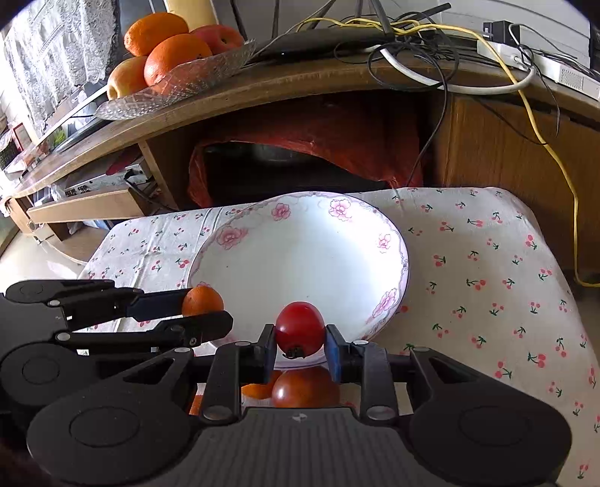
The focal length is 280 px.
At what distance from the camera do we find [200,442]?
4.5 centimetres

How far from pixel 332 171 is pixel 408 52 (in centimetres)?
19.5

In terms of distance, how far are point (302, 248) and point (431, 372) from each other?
0.197m

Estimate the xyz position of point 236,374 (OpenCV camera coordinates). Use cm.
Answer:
(-1.9, 3.2, 7.4)

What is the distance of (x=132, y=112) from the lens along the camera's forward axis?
262 mm

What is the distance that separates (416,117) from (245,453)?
485mm

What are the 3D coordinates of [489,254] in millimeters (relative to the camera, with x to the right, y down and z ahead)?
(174, -9, 217)

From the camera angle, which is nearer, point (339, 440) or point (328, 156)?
point (339, 440)

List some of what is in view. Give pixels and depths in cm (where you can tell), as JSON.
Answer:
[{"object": "dark red tomato", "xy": [306, 388], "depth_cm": 14.9}, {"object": "orange", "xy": [259, 390]}]

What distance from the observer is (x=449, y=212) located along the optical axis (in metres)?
0.257

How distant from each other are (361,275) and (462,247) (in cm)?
10.5

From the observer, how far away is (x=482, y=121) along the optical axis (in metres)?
0.216

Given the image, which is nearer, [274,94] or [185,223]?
[274,94]

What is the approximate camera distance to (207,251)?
0.245 m

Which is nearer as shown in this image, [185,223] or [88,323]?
[88,323]

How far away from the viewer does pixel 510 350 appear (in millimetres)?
159

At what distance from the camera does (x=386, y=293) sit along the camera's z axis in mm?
196

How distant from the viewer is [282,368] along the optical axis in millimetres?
159
